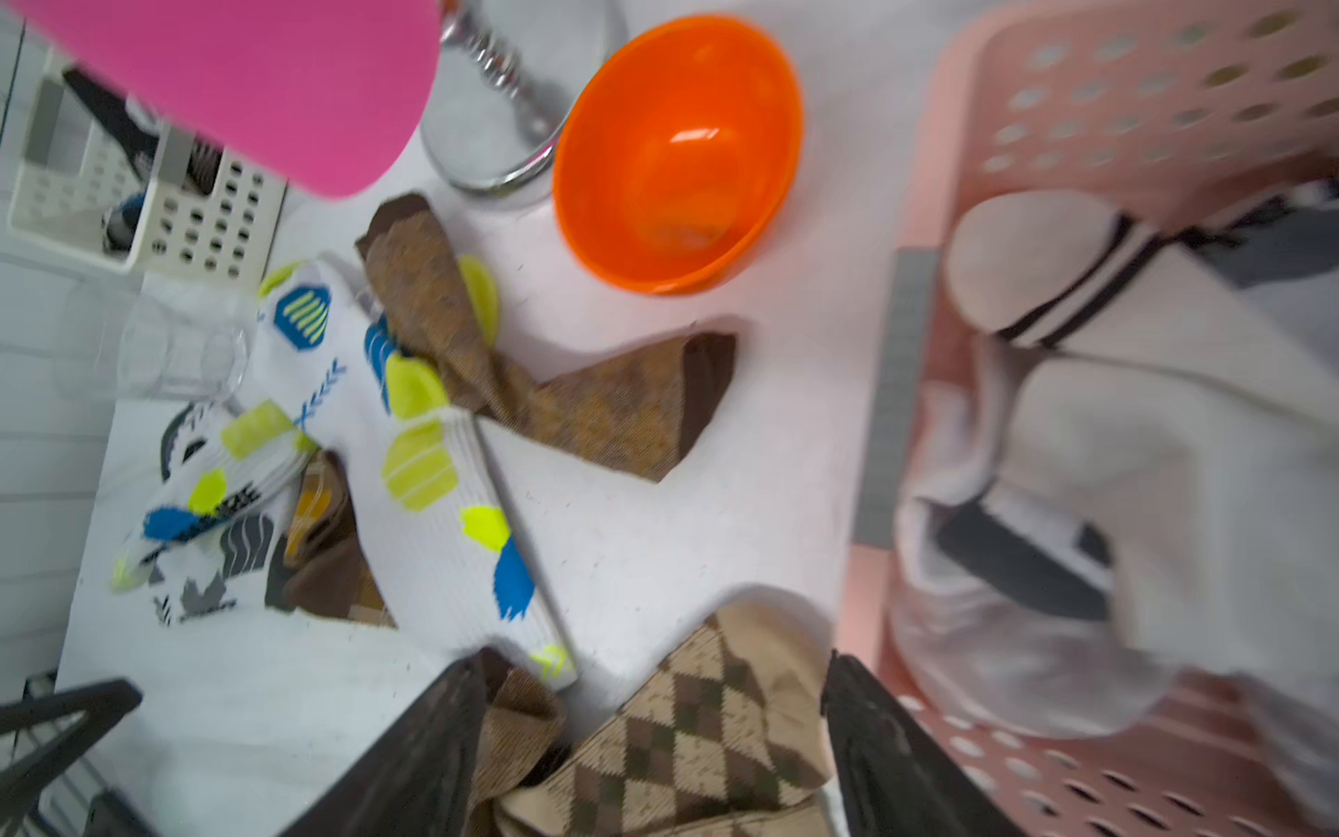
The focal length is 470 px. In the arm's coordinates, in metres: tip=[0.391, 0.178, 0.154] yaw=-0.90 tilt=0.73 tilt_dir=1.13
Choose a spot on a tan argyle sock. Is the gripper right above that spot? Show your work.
Tan argyle sock: at (704, 762)
Spot straight below the gripper: (760, 586)
Offset right in the image ≈ -0.027 m
Offset up in the image ≈ -0.073 m
Image right, in the arm's axes = (cos(yaw), sin(yaw)) = (cos(-0.90), sin(-0.90)) = (0.622, -0.783)
Image up, in the arm's axes = (-sin(yaw), cos(yaw)) = (0.783, 0.622)
Move = offset right × image right + offset up × image up = -0.027 × (0.622, -0.783) + (-0.073) × (0.783, 0.622) = (-0.074, -0.024) m
Goal = tip + move = (0.391, 0.178) + (-0.074, -0.024) = (0.317, 0.154) m
Distance to move = √((-0.074)² + (-0.024)²) = 0.078 m
Lined up (within 0.02 m)? 0.078 ≥ 0.02, so no
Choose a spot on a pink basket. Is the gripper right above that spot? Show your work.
Pink basket: at (1164, 106)
Spot straight below the gripper: (760, 586)
Offset right in the image ≈ 0.136 m
Offset up in the image ≈ 0.146 m
Image right, in the arm's axes = (cos(yaw), sin(yaw)) = (cos(-0.90), sin(-0.90)) = (0.622, -0.783)
Image up, in the arm's axes = (-sin(yaw), cos(yaw)) = (0.783, 0.622)
Move = offset right × image right + offset up × image up = 0.136 × (0.622, -0.783) + 0.146 × (0.783, 0.622) = (0.199, -0.016) m
Goal = tip + move = (0.391, 0.178) + (0.199, -0.016) = (0.590, 0.162) m
Distance to move = √(0.199² + (-0.016)²) = 0.200 m
Lined up (within 0.02 m)? 0.200 ≥ 0.02, so no
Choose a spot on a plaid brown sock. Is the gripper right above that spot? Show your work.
Plaid brown sock: at (630, 411)
Spot straight below the gripper: (760, 586)
Offset right in the image ≈ -0.056 m
Offset up in the image ≈ 0.076 m
Image right, in the arm's axes = (cos(yaw), sin(yaw)) = (cos(-0.90), sin(-0.90)) = (0.622, -0.783)
Image up, in the arm's axes = (-sin(yaw), cos(yaw)) = (0.783, 0.622)
Move = offset right × image right + offset up × image up = -0.056 × (0.622, -0.783) + 0.076 × (0.783, 0.622) = (0.025, 0.091) m
Goal = tip + move = (0.391, 0.178) + (0.025, 0.091) = (0.416, 0.269) m
Distance to move = √(0.025² + 0.091²) = 0.094 m
Lined up (within 0.02 m)? 0.094 ≥ 0.02, so no
